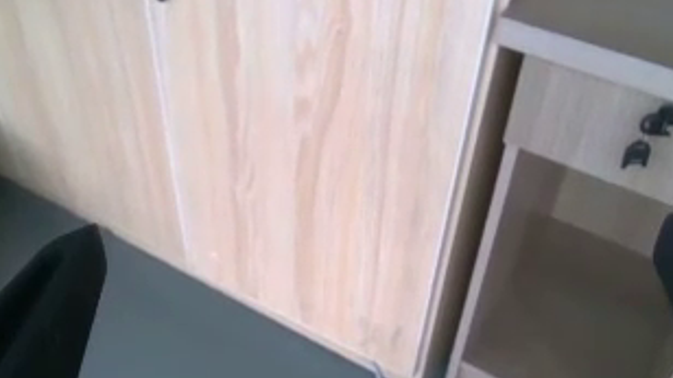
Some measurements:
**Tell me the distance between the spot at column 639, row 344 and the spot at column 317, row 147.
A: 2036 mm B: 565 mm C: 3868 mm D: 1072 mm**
B

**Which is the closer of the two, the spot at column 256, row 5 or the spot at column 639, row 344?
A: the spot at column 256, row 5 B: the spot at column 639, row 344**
A

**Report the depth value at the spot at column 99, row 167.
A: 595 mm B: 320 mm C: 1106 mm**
C

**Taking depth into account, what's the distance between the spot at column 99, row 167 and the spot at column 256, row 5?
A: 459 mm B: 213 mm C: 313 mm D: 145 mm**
A

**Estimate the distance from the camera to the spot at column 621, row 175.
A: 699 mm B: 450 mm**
A

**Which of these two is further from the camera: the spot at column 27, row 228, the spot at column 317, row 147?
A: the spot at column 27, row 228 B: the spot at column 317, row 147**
A

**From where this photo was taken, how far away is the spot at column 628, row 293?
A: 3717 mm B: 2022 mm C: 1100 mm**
C

